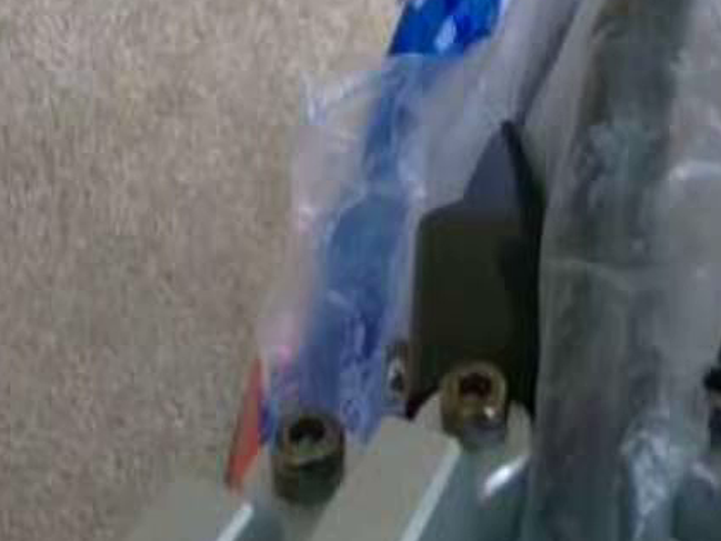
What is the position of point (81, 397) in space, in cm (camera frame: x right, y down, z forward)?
(-12.3, 4.1, 39.6)

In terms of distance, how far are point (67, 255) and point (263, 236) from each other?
92mm

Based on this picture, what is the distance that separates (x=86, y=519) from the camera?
15.43 inches

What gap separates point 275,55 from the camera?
0.46 metres

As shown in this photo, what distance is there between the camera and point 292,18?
46.1 cm

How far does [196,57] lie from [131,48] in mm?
32

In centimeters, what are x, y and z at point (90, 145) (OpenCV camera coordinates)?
(-12.4, -4.5, 40.7)

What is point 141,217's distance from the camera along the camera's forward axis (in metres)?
0.42

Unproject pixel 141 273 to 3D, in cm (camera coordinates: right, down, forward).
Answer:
(-10.2, 0.0, 41.4)

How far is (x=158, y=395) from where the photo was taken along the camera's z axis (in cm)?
41.0

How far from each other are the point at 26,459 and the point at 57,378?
0.091ft

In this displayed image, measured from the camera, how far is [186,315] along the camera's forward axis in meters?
0.42

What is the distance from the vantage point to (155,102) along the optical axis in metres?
0.42

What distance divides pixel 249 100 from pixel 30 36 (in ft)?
0.34

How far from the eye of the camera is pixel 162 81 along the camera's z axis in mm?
426

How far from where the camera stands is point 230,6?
44.6 centimetres
